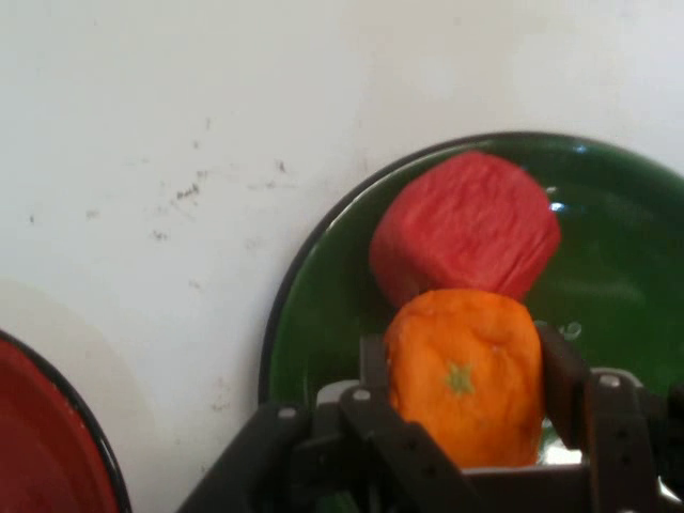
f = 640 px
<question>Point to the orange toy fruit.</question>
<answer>x=463, y=373</answer>
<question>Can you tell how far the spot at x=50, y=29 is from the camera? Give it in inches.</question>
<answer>approx. 14.6 in</answer>
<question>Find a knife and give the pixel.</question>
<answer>I don't see the knife anywhere in the frame.</answer>
